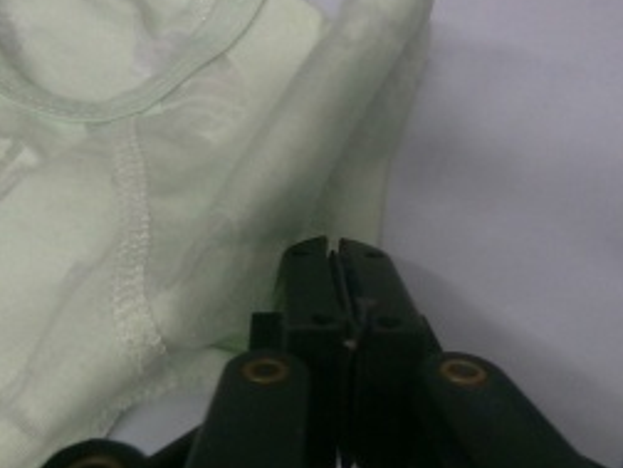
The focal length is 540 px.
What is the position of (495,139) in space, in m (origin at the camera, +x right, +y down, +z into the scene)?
(0.041, -0.021, 0.125)

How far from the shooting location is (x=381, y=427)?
75mm

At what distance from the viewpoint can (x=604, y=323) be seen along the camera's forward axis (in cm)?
10.8

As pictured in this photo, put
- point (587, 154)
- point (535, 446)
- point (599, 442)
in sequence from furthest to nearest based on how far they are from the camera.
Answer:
point (587, 154) → point (599, 442) → point (535, 446)

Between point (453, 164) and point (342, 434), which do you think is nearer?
point (342, 434)

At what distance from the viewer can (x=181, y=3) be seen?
0.480 feet

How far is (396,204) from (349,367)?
0.166 feet

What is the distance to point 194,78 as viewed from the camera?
126 mm

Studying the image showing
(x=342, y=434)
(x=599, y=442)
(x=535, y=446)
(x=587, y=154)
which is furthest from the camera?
(x=587, y=154)

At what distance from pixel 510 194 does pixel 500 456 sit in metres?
0.074

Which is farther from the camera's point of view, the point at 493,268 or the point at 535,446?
the point at 493,268

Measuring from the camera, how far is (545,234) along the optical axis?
0.378 feet

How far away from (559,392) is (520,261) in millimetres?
27

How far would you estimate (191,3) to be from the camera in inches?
5.75

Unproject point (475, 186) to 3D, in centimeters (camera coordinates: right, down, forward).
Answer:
(3.6, -1.0, 12.0)

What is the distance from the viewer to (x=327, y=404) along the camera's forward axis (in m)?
0.077

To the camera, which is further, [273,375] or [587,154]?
[587,154]

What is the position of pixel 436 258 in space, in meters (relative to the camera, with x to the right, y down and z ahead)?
(0.026, 0.005, 0.115)

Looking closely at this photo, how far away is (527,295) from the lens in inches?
4.36

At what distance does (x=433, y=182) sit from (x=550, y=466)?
0.075m

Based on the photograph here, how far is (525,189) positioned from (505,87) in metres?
0.027

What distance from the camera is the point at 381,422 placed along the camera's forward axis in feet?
0.246
